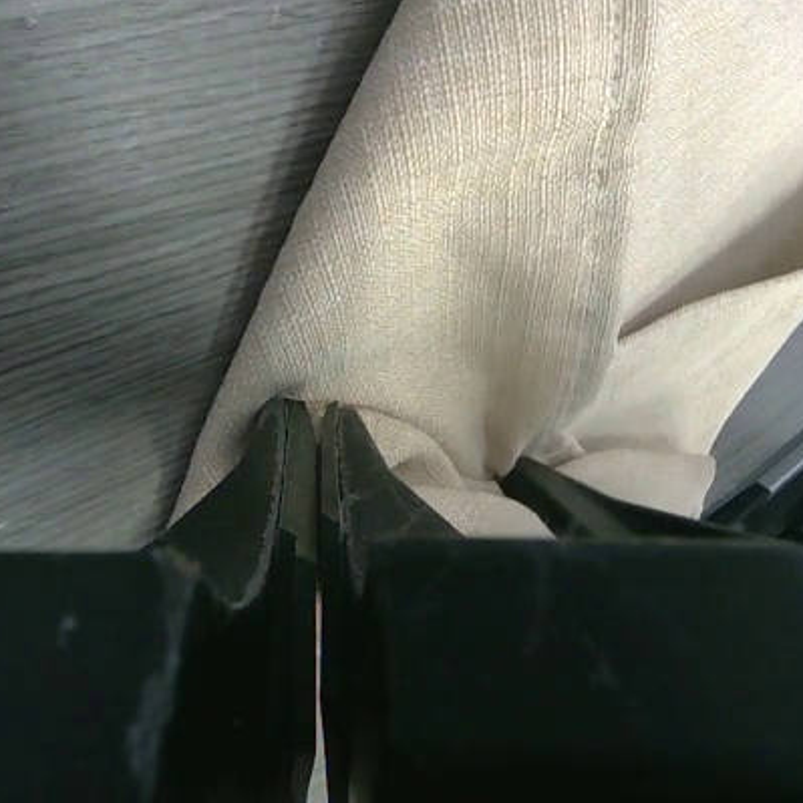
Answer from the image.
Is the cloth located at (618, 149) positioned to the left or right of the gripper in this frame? Right
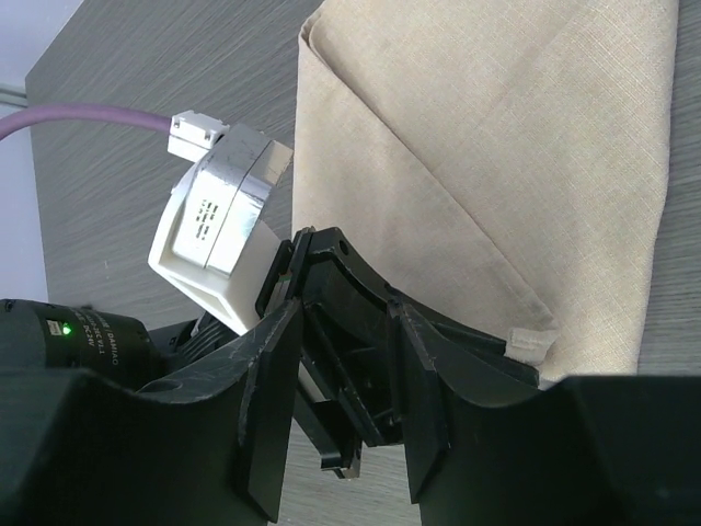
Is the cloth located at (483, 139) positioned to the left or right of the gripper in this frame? Right
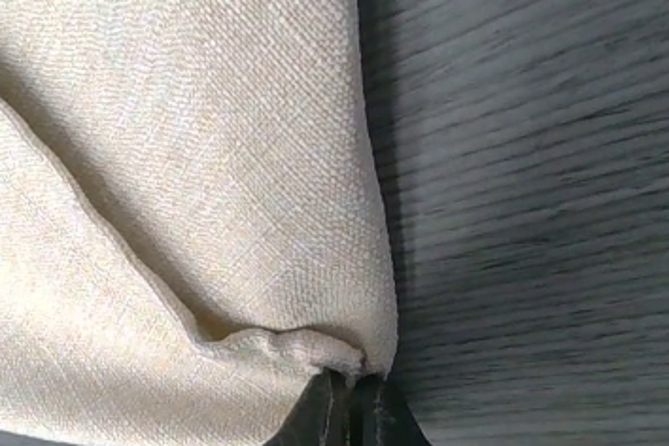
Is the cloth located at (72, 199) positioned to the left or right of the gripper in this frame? Left
